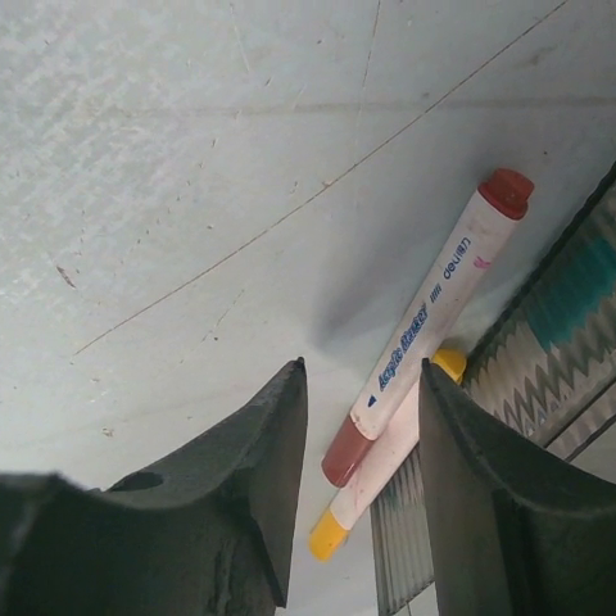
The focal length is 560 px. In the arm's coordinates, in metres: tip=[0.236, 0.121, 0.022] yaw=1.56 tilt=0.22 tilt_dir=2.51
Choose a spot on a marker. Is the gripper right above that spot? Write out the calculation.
Marker: at (497, 205)
Where the gripper would land: (355, 335)
Offset right in the picture ≈ 0.032 m
Offset up in the picture ≈ 0.046 m
Picture right, in the arm's axes = (cos(yaw), sin(yaw)) = (cos(1.56), sin(1.56)) = (0.011, 1.000)
Picture up, in the arm's axes = (-sin(yaw), cos(yaw)) = (-1.000, 0.011)
Move = offset right × picture right + offset up × picture up = 0.032 × (0.011, 1.000) + 0.046 × (-1.000, 0.011) = (-0.046, 0.033) m
Target = tip + move = (0.236, 0.121) + (-0.046, 0.033) = (0.190, 0.154) m
Length of the move = √((-0.046)² + 0.033²) = 0.057 m
Lined up (within 0.02 m)? 0.057 ≥ 0.02, so no
